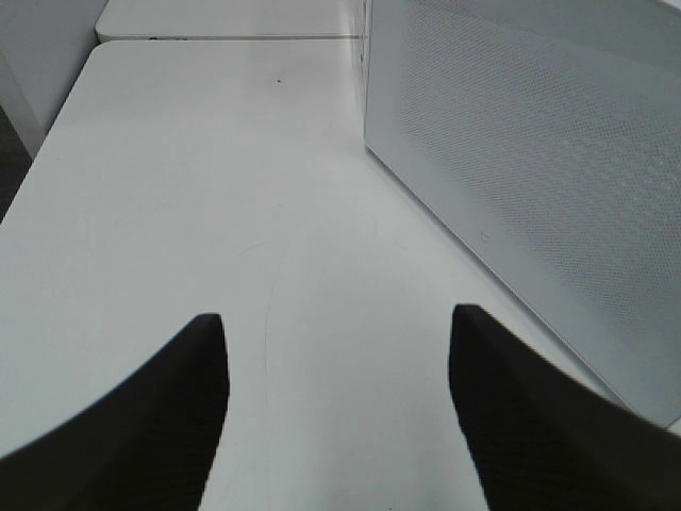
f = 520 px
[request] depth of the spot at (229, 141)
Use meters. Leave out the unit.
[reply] 0.552
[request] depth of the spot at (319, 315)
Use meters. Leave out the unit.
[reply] 0.404
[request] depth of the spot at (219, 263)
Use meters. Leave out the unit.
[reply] 0.440
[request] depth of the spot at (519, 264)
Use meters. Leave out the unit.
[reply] 0.394
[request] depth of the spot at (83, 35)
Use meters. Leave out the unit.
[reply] 0.678
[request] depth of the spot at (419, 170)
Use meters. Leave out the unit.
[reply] 0.463
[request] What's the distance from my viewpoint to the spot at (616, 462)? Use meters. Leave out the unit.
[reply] 0.063
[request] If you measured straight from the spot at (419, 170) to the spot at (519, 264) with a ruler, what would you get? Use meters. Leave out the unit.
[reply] 0.122
